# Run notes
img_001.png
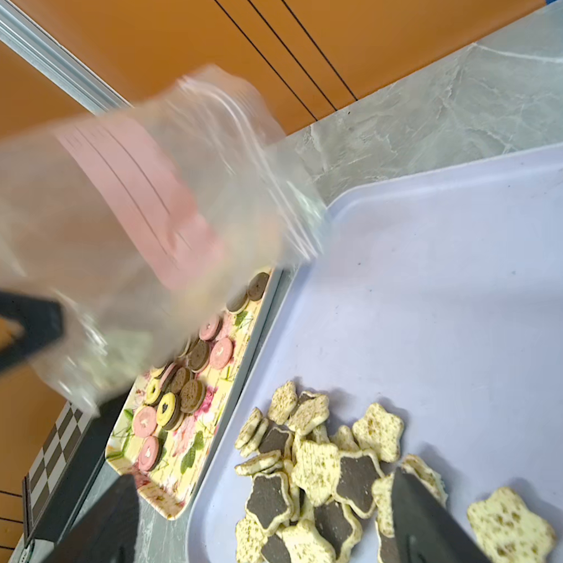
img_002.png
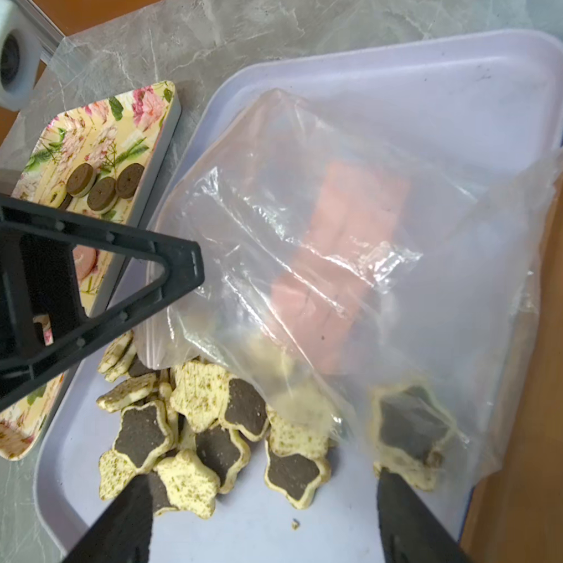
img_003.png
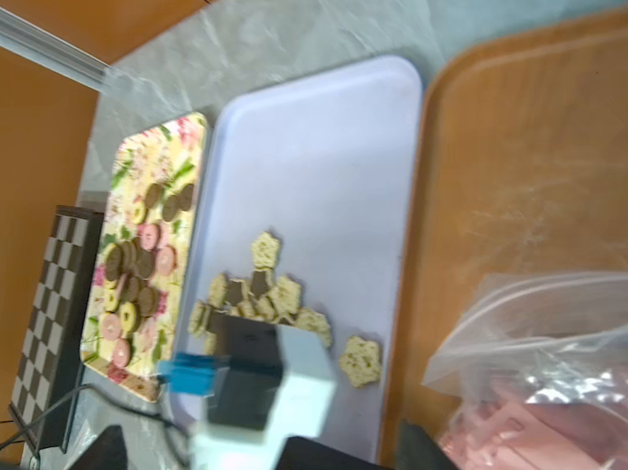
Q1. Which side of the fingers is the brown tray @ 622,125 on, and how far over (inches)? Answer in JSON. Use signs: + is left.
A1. {"left_in": -7.0}

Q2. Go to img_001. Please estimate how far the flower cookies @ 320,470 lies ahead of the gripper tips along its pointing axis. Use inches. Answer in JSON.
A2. {"answer_in": 3.2}

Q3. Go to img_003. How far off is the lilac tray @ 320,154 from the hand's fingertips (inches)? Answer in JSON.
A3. {"answer_in": 10.1}

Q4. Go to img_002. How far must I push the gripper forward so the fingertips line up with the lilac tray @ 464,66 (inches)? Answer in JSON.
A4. {"answer_in": 6.4}

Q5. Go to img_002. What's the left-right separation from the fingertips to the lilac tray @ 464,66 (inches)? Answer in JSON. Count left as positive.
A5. {"left_in": -4.1}

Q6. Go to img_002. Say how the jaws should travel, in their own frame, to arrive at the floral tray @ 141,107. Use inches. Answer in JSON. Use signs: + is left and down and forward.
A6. {"left_in": 4.7, "down_in": -2.7, "forward_in": 12.6}

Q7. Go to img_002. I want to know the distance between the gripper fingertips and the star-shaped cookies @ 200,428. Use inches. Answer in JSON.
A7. {"answer_in": 3.4}

